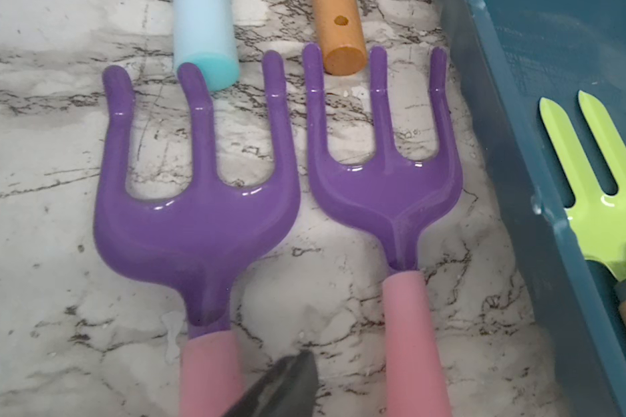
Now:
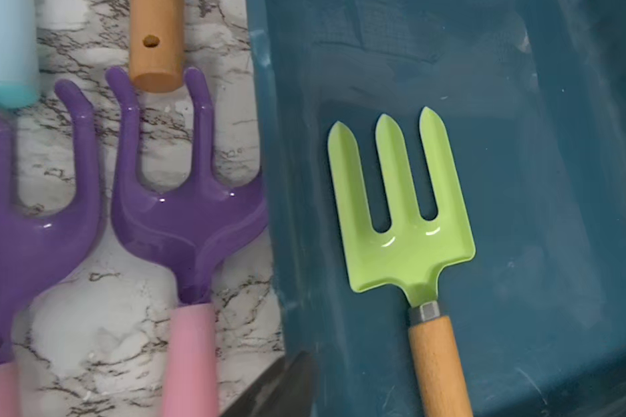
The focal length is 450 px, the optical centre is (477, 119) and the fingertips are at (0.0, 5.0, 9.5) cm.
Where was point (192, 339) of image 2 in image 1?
[411, 306]
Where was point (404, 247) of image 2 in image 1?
[593, 222]
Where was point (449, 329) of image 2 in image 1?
out of view
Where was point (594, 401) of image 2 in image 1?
out of view
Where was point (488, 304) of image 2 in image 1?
out of view
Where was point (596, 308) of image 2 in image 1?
out of view
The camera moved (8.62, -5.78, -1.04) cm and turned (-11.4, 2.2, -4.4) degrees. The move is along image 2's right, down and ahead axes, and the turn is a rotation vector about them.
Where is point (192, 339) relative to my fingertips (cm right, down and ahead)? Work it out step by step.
Same point in image 1: (411, 306)
Lens distortion: small
With the camera's turn undone = (411, 306) rotated by (11.4, -2.2, 4.4) degrees = (387, 203)
Parallax in x = 387 - 192 = 195 px
Pixels from centre = 387 - 477 = -90 px
Depth = (focal length * move right - pixels from centre * move ahead) / parallax = (450 * 8.62 - (-90) * (-1.04)) / 195 = (3879 - 93.6) / 195 = 3785.4 / 195 = 19.4 cm
Right of the camera ≈ -12.4 cm
Down from the camera ≈ 8.9 cm
From the fingertips = (right, down, depth) - fingertips = (-12.4, 8.9, 19.4) - (0.0, 5.0, 9.5) = (-12.4, 3.9, 9.9) cm
Between the fingers? no
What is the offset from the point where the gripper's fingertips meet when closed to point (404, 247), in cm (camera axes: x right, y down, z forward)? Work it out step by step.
Same point in image 1: (593, 222)
Lens distortion: small
With the camera's turn undone = (593, 222) rotated by (11.4, -2.2, 4.4) degrees = (567, 138)
Parallax in x = 567 - 404 = 163 px
Pixels from centre = 567 - 477 = 90 px
Depth = (focal length * move right - pixels from centre * move ahead) / parallax = (450 * 8.62 - 90 * (-1.04)) / 163 = (3879 - (-93.6)) / 163 = 3972.6 / 163 = 24.4 cm
Right of the camera ≈ -4.0 cm
Down from the camera ≈ 6.5 cm
From the fingertips = (right, down, depth) - fingertips = (-4.0, 6.5, 24.4) - (0.0, 5.0, 9.5) = (-4.0, 1.5, 14.9) cm
Between the fingers? no
